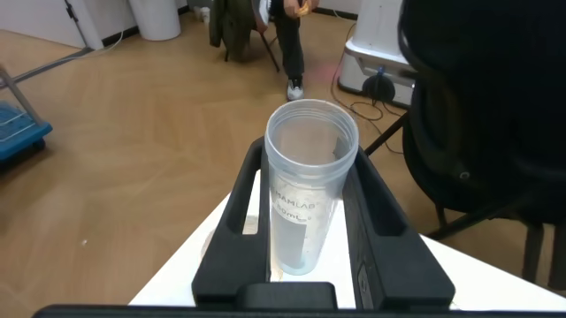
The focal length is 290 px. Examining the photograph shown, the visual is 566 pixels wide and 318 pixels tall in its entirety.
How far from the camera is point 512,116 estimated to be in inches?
19.96

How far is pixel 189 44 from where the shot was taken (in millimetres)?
2415

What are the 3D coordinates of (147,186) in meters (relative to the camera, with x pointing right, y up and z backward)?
(-0.606, -0.134, -1.318)

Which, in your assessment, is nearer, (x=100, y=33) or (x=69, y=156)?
(x=69, y=156)

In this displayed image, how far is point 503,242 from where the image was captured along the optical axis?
3.741ft

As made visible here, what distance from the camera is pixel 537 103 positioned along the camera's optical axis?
0.475 meters

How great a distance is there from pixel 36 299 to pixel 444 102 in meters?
1.349

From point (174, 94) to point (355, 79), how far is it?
46.35 inches

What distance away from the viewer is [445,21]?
0.521m

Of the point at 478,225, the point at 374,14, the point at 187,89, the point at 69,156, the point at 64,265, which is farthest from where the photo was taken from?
the point at 187,89

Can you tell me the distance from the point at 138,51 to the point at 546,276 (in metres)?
2.802

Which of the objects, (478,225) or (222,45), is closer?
(478,225)

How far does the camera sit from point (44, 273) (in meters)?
1.016

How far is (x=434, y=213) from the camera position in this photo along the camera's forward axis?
123.3cm

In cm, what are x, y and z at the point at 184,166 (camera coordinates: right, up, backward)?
(-46.3, -4.2, -141.0)

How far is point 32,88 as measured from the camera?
1.898 m

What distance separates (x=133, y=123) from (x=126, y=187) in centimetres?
50.0
